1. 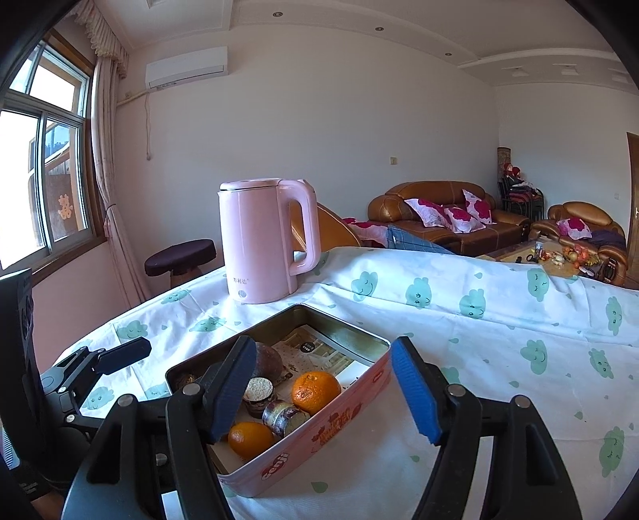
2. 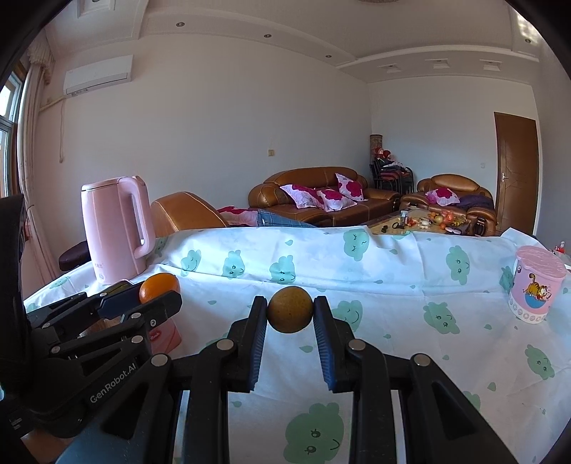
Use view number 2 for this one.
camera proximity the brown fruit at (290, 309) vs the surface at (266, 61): The brown fruit at (290, 309).
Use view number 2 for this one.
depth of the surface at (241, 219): 144 centimetres.
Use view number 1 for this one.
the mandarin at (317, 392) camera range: 20 centimetres.
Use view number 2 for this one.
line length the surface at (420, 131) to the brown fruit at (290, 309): 441 centimetres.
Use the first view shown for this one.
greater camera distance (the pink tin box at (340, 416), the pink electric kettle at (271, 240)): The pink electric kettle.
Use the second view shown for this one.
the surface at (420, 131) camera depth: 309 centimetres.
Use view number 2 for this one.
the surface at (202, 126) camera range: 202 centimetres.
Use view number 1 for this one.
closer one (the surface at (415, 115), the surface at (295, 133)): The surface at (295, 133).
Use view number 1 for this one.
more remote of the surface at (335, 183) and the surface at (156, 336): The surface at (335, 183).
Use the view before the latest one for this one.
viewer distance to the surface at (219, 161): 190 centimetres.
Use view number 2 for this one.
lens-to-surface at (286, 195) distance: 236 centimetres.
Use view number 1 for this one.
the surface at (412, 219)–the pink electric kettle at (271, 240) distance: 208 centimetres.
